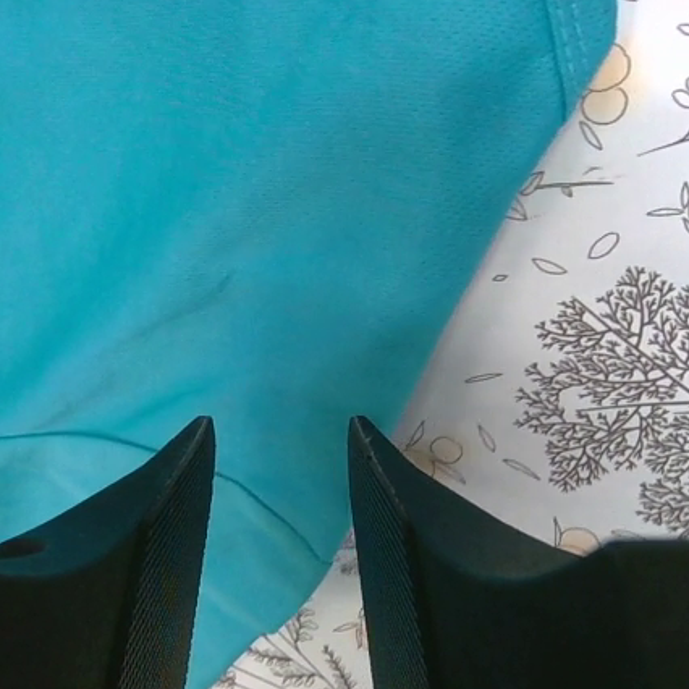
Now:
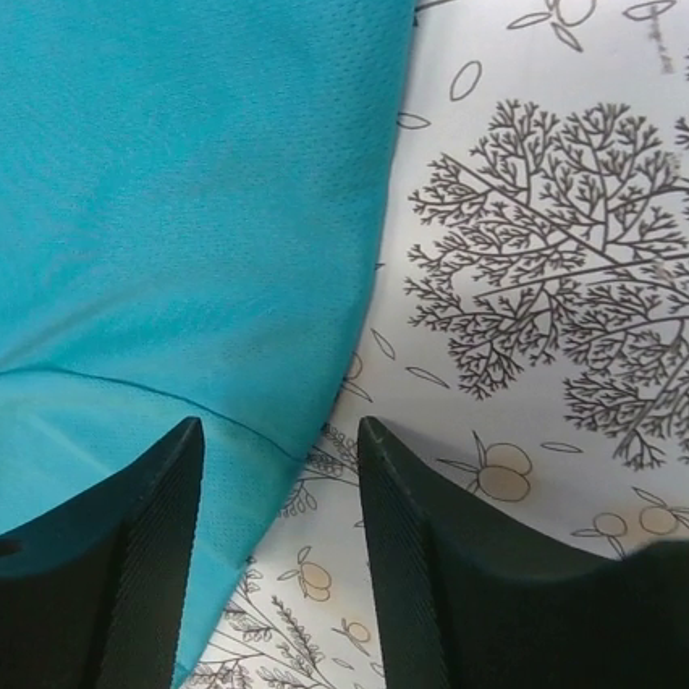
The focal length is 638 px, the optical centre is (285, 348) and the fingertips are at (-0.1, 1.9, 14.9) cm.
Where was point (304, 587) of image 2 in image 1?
[360, 639]
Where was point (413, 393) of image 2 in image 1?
[505, 481]
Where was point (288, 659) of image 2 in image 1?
out of view
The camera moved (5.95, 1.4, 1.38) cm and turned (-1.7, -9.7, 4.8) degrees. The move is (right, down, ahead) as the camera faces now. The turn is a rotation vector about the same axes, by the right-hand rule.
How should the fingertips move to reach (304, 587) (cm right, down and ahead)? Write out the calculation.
In image 1: (360, 639)
Lens distortion: small
Without the rotation = (360, 639) rotated by (1.7, 9.7, -4.8) degrees = (495, 615)
Parallax in x = 495 - 304 = 191 px
Pixels from centre = 495 - 285 = 210 px
Depth = (focal length · move right - pixels from centre · move ahead) / parallax = (638 · 5.95 - 210 · 1.38) / 191 = (3796.1 - 289.8) / 191 = 3506.3 / 191 = 18.4 cm
Right of the camera = (x - centre x) · depth / focal length = (304 - 285) · 18.4 / 638 = 0.5 cm
Down from the camera = (y - centre y) · depth / focal length = (587 - 348) · 18.4 / 638 = 6.9 cm
From the fingertips = (right, down, depth) - fingertips = (0.5, 6.9, 18.4) - (-0.1, 1.9, 14.9) = (0.6, 5.0, 3.5) cm
Between the fingers? no
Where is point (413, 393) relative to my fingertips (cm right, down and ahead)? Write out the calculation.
In image 1: (505, 481)
Lens distortion: small
Without the rotation = (505, 481) rotated by (1.7, 9.7, -4.8) degrees = (644, 446)
Parallax in x = 644 - 413 = 231 px
Pixels from centre = 644 - 285 = 359 px
Depth = (focal length · move right - pixels from centre · move ahead) / parallax = (638 · 5.95 - 359 · 1.38) / 231 = (3796.1 - 495.42) / 231 = 3300.68 / 231 = 14.3 cm
Right of the camera = (x - centre x) · depth / focal length = (413 - 285) · 14.3 / 638 = 2.9 cm
Down from the camera = (y - centre y) · depth / focal length = (393 - 348) · 14.3 / 638 = 1.0 cm
From the fingertips = (right, down, depth) - fingertips = (2.9, 1.0, 14.3) - (-0.1, 1.9, 14.9) = (3.0, -0.9, -0.6) cm
Between the fingers? maybe
